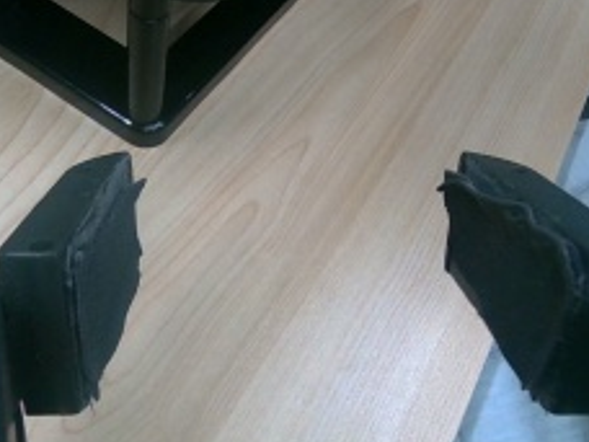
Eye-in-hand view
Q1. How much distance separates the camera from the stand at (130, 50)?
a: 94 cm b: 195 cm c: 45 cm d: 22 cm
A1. d

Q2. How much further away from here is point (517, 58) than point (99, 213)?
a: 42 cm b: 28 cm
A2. b

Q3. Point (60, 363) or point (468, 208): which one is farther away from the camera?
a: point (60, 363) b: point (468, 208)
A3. b

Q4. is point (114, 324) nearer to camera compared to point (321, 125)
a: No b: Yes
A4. b

